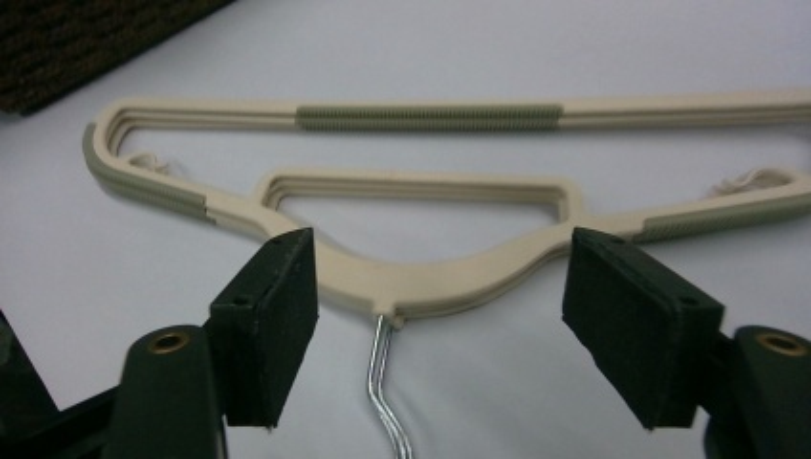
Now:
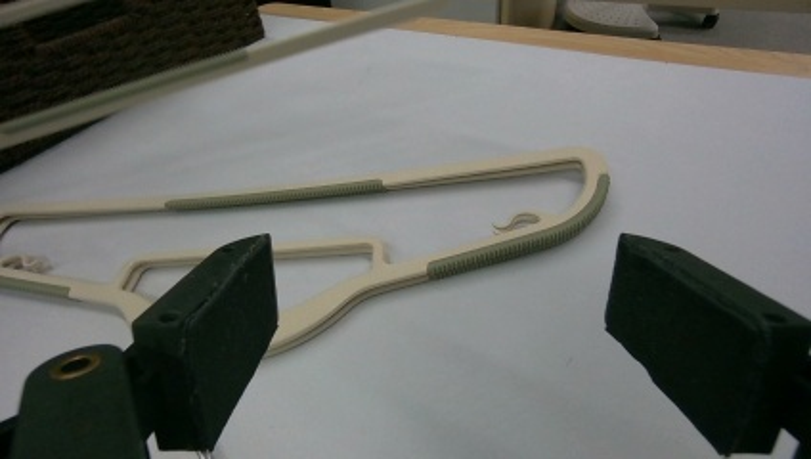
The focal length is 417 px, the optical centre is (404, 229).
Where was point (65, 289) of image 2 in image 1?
[201, 197]
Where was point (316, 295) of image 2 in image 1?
[501, 241]
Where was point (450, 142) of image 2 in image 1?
[637, 70]
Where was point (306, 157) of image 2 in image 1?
[456, 72]
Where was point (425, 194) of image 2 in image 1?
[615, 131]
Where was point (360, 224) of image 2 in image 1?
[537, 160]
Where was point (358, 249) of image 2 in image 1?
[541, 191]
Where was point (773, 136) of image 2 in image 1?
out of view
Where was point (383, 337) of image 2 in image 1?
hidden
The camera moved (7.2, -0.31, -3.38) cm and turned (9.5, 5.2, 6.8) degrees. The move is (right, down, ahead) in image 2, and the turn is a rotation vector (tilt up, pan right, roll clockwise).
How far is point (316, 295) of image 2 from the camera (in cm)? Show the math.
Same point in image 1: (501, 241)
Lens distortion: small
Corrected for the turn = (501, 241) rotated by (-9.5, -5.2, -6.8) degrees = (468, 301)
Parallax in x = 468 - 316 = 152 px
Pixels from centre = 468 - 404 = 64 px
Depth = (focal length * move right - pixels from centre * move ahead) / parallax = (417 * 7.2 - 64 * (-3.38)) / 152 = (3002.4 - (-216.32)) / 152 = 3218.72 / 152 = 21.2 cm
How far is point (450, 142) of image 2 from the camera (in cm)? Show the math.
Same point in image 1: (637, 70)
Lens distortion: small
Corrected for the turn = (637, 70) rotated by (-9.5, -5.2, -6.8) degrees = (565, 128)
Parallax in x = 565 - 450 = 115 px
Pixels from centre = 565 - 404 = 161 px
Depth = (focal length * move right - pixels from centre * move ahead) / parallax = (417 * 7.2 - 161 * (-3.38)) / 115 = (3002.4 - (-544.18)) / 115 = 3546.58 / 115 = 30.8 cm
